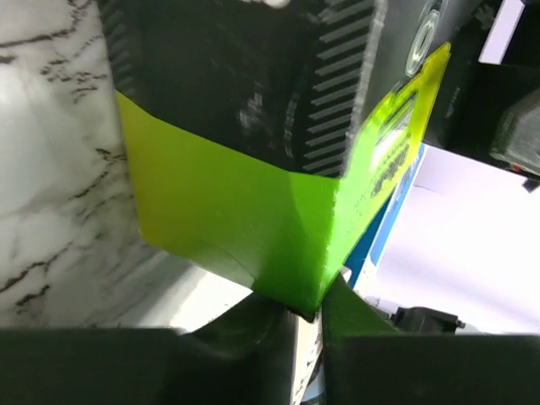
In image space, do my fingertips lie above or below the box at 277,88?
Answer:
The fingertips appear below the box at 277,88 in the camera image.
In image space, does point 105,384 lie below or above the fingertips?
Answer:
In the picture, point 105,384 is below the fingertips.
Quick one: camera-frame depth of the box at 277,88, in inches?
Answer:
From where the picture was taken, the box at 277,88 is about 2.6 in away.
